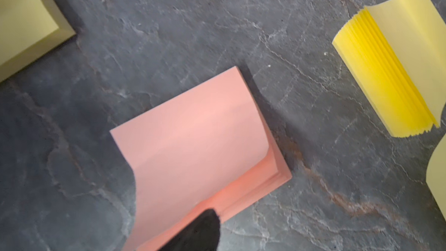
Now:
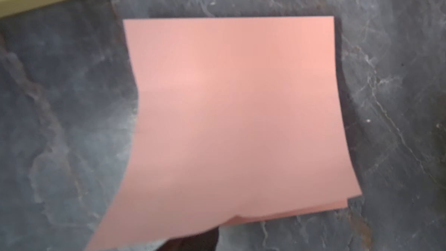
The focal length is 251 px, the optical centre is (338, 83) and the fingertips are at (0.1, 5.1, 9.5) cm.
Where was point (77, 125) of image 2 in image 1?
[70, 126]
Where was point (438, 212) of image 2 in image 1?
[350, 117]
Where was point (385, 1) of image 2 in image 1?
out of view
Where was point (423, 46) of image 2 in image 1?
[293, 3]
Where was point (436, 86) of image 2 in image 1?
[314, 26]
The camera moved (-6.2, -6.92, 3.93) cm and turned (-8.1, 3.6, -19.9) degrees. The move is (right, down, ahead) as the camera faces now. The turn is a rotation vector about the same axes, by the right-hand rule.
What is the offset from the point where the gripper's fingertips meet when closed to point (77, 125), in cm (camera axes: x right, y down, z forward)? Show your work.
Same point in image 1: (70, 126)
Lens distortion: small
Without the rotation = (70, 126) rotated by (8.1, -3.6, 19.9) degrees = (38, -12)
Shift in y = -12 - 125 = -137 px
Pixels from centre = -12 - 83 = -95 px
Depth = (focal length × move down - pixels from centre × move ahead) / shift = (251 × (-6.92) - (-95) × 3.93) / (-137) = (-1736.92 - (-373.35)) / (-137) = -1363.57 / (-137) = 10.0 cm
Right of the camera = (x - centre x) × depth / focal length = (77 - 338) × 10.0 / 251 = -10.4 cm
Down from the camera = (y - centre y) × depth / focal length = (125 - 83) × 10.0 / 251 = 1.7 cm
Offset = (right, down, depth) - fingertips = (-10.4, 1.7, 10.0) - (0.1, 5.1, 9.5) = (-10.5, -3.4, 0.5) cm
Between the fingers? no
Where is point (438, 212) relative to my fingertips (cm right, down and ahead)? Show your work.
Same point in image 1: (350, 117)
Lens distortion: small
Without the rotation = (350, 117) rotated by (8.1, -3.6, 19.9) degrees = (328, 81)
Shift in y = 81 - 212 = -131 px
Pixels from centre = 81 - 83 = -2 px
Depth = (focal length × move down - pixels from centre × move ahead) / shift = (251 × (-6.92) - (-2) × 3.93) / (-131) = (-1736.92 - (-7.86)) / (-131) = -1729.06 / (-131) = 13.2 cm
Right of the camera ≈ 5.2 cm
Down from the camera ≈ 6.3 cm
Offset = (right, down, depth) - fingertips = (5.2, 6.3, 13.2) - (0.1, 5.1, 9.5) = (5.1, 1.2, 3.7) cm
Between the fingers? no
